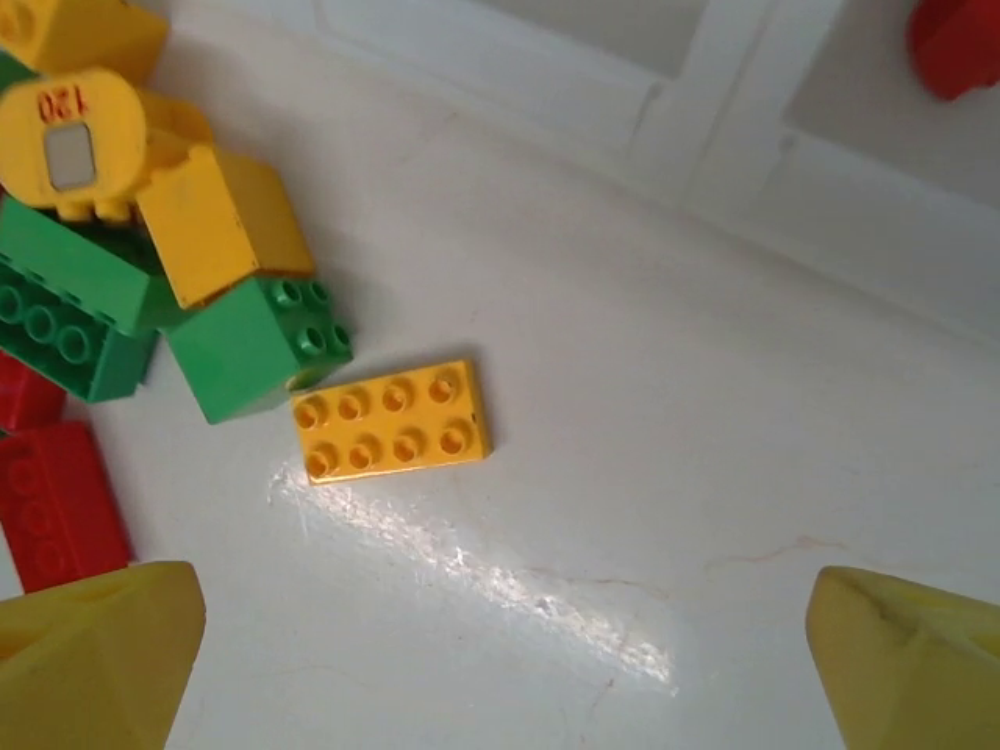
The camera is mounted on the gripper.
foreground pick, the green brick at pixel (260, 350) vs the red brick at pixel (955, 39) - The red brick
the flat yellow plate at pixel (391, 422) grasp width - 3.1cm
